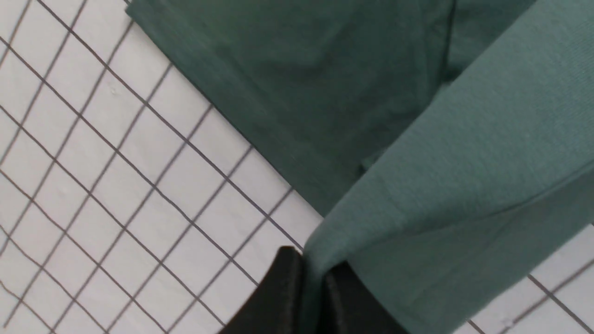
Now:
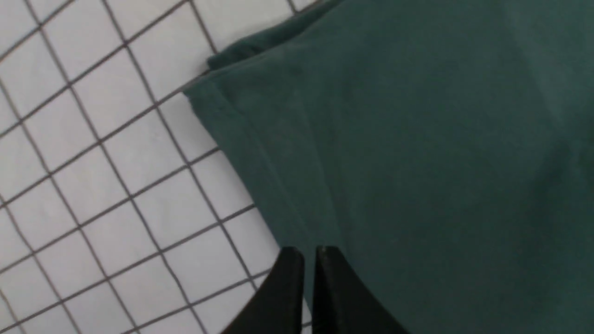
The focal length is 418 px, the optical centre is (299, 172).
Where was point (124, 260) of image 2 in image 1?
[129, 211]
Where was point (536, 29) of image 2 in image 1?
out of view
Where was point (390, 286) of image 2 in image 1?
[324, 141]
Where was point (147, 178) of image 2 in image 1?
[124, 135]
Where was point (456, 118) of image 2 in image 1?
out of view
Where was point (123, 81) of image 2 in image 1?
[85, 67]
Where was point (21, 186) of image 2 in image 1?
[39, 184]
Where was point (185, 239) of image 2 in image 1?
[167, 172]
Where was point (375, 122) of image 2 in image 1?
[262, 12]
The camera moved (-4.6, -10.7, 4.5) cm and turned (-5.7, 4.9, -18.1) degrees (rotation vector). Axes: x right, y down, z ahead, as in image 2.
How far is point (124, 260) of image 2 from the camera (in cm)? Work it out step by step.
Same point in image 1: (129, 211)
Lens distortion: small
With the camera's turn undone = (129, 211) rotated by (5.7, -4.9, 18.1) degrees = (89, 108)
Parallax in y = 108 - 260 = -152 px
Pixels from centre = 108 - 172 = -64 px
Depth = (focal length * move down - pixels from centre * move ahead) / parallax = (418 * (-10.7) - (-64) * 4.5) / (-152) = (-4472.6 - (-288)) / (-152) = -4184.6 / (-152) = 27.5 cm
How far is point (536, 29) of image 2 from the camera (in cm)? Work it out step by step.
Same point in image 1: out of view, so can't triangulate
Estimated depth ≈ 18.0 cm
